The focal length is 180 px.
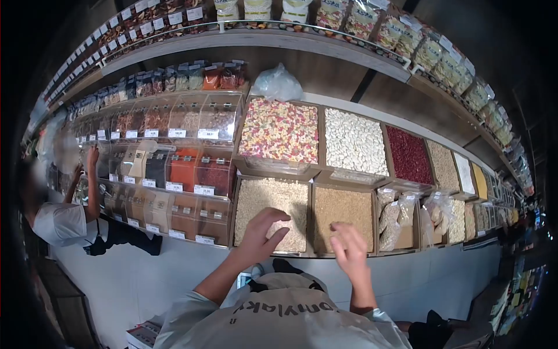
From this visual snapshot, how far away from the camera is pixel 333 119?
74.7cm

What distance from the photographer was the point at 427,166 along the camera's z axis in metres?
0.772

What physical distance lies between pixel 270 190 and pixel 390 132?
0.681m

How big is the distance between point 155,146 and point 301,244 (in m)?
0.850

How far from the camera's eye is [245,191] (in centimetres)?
79.0

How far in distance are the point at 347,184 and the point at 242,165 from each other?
486 mm

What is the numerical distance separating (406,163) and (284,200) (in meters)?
0.631

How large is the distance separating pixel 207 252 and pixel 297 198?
39.95 inches

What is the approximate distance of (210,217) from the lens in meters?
0.860

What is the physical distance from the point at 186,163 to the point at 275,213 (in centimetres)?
63.4

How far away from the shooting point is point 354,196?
2.807 ft

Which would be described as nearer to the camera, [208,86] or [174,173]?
[208,86]

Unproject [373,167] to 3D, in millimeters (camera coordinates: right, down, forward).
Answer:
(374, -80, 711)

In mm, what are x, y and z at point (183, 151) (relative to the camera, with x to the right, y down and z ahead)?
(-521, -175, 772)

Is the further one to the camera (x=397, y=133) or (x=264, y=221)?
(x=397, y=133)

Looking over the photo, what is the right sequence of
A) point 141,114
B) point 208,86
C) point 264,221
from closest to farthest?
point 264,221 < point 208,86 < point 141,114

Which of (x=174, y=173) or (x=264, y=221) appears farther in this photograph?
(x=174, y=173)

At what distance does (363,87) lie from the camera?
2.446 ft

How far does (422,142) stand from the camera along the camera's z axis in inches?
32.28

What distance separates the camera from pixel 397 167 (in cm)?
73.0

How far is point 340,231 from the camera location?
0.341 meters

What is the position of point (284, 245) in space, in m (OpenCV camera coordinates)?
(-0.015, 0.255, 0.740)

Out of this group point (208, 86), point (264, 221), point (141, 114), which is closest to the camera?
point (264, 221)
